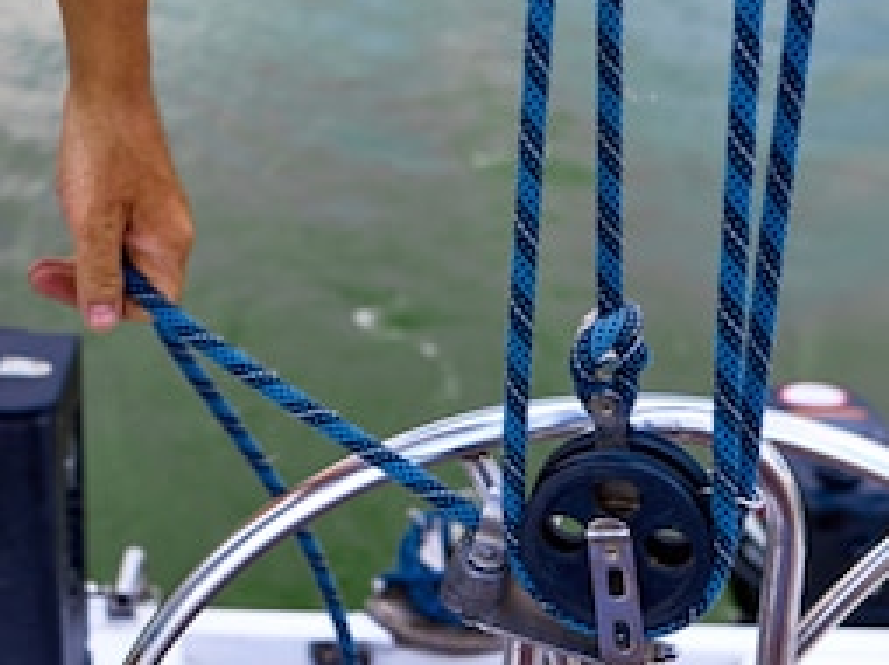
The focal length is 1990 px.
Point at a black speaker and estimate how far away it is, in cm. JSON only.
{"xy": [12, 530], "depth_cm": 150.7}
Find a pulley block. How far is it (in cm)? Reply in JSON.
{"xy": [645, 516], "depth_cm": 83.5}
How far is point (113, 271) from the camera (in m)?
1.06
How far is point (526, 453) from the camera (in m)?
0.86
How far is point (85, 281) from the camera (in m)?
1.06
